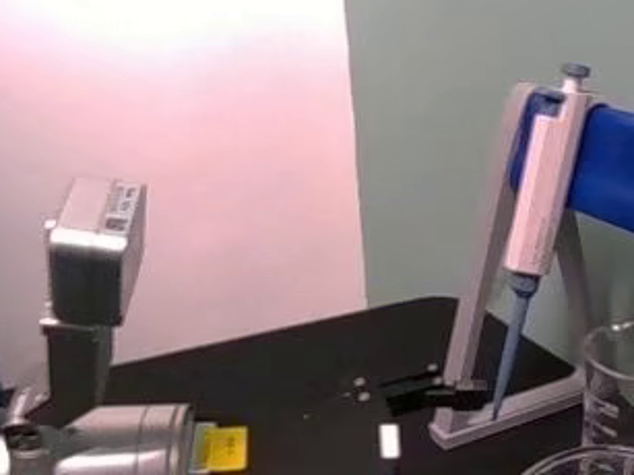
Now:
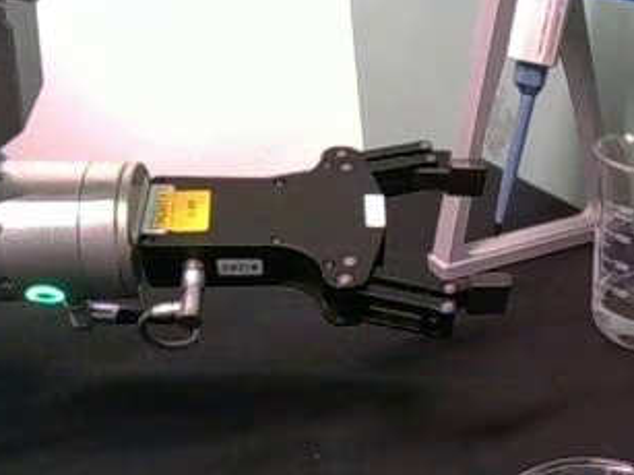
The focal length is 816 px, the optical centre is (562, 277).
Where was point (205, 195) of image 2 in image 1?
[242, 431]
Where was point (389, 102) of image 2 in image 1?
[391, 244]
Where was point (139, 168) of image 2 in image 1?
[186, 411]
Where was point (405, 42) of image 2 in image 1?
[408, 191]
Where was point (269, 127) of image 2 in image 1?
[277, 262]
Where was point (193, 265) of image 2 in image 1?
out of view
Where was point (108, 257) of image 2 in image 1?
out of view
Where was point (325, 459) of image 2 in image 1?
out of view
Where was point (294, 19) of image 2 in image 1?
[304, 164]
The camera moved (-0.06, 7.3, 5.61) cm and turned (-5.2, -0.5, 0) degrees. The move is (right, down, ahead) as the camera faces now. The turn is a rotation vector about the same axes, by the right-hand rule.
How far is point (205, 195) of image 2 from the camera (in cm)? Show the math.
Match in image 1: (242, 431)
Lens distortion: small
Without the rotation = (242, 431) rotated by (5.2, 0.5, 0) degrees = (254, 355)
Disparity in y = 355 − 195 = 160 px
Pixels from centre = 355 − 277 = 78 px
Depth = (focal length × move down − pixels from centre × move ahead) / disparity = (816 × 7.3 − 78 × 5.61) / 160 = (5956.8 − 437.58) / 160 = 5519.22 / 160 = 34.5 cm
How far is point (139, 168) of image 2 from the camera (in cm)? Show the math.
Match in image 1: (186, 411)
Lens distortion: small
Without the rotation = (186, 411) rotated by (5.2, 0.5, 0) degrees = (199, 335)
Disparity in y = 335 − 168 = 167 px
Pixels from centre = 335 − 277 = 58 px
Depth = (focal length × move down − pixels from centre × move ahead) / disparity = (816 × 7.3 − 58 × 5.61) / 167 = (5956.8 − 325.38) / 167 = 5631.42 / 167 = 33.7 cm
